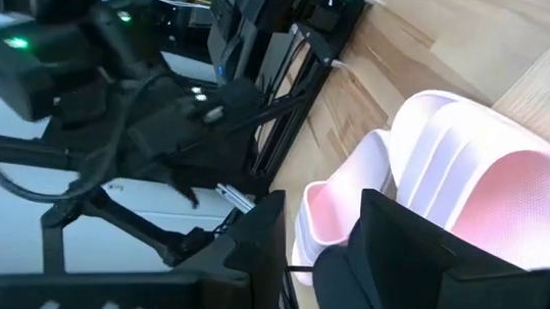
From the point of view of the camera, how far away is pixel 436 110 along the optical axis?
0.777 ft

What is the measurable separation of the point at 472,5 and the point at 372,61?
15.1cm

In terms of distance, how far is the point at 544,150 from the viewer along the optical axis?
157 millimetres

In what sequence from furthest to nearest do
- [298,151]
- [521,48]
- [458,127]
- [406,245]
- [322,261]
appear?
[298,151] → [322,261] → [521,48] → [458,127] → [406,245]

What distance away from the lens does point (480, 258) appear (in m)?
0.060

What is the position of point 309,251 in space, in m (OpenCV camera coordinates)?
(0.044, 0.121, 0.413)

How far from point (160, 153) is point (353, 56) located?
336 millimetres

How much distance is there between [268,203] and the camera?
9.2 cm

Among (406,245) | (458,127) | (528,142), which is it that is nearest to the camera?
(406,245)

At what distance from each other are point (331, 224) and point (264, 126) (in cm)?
39.0

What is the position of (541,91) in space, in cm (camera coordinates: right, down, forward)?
(17.4, -4.1, 20.2)

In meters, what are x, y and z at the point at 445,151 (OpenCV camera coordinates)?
(0.105, -0.002, 0.196)

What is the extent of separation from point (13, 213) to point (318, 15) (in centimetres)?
288.8

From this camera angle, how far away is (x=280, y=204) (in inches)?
3.60

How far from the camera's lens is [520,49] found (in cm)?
26.2

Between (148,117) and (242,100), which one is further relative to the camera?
(242,100)

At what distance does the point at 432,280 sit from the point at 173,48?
378.2 centimetres

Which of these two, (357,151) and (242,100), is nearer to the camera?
(242,100)

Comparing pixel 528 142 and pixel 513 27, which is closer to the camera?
pixel 528 142

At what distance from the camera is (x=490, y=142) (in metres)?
0.166

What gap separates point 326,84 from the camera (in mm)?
559

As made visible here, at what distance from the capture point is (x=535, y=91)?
0.674 ft

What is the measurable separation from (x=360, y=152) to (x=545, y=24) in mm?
212
